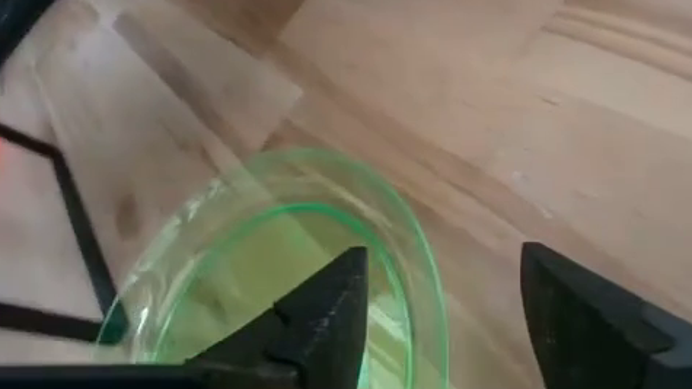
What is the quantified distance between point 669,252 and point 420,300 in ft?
0.22

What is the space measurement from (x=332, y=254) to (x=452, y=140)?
56mm

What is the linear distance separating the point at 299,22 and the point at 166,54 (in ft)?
0.42

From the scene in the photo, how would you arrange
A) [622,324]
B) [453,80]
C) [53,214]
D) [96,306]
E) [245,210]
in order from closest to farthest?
[622,324] → [453,80] → [245,210] → [96,306] → [53,214]

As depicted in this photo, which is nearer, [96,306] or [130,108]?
[96,306]

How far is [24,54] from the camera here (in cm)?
53.2

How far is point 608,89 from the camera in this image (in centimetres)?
12.8

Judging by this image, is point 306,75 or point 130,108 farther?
point 130,108

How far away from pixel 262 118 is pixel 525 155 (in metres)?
0.13

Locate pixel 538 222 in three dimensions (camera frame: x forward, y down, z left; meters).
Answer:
(0.126, 0.008, -0.053)

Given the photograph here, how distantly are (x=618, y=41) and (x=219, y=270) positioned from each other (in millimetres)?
166

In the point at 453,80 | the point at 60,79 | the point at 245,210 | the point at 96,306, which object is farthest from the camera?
the point at 60,79

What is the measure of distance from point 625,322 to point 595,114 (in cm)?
8.2

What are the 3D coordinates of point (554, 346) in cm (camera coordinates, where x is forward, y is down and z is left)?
(8.2, 2.8, -3.8)

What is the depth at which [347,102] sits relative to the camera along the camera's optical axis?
194 mm

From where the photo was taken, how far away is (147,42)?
355mm

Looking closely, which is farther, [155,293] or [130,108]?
[130,108]

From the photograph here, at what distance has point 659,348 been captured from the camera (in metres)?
0.06

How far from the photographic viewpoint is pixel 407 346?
13.5 cm

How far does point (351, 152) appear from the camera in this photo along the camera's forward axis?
181mm

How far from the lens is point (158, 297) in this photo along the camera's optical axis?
21.6 centimetres

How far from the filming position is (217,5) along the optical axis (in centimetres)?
31.4

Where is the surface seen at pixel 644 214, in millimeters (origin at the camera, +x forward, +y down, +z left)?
(109, 5, -74)
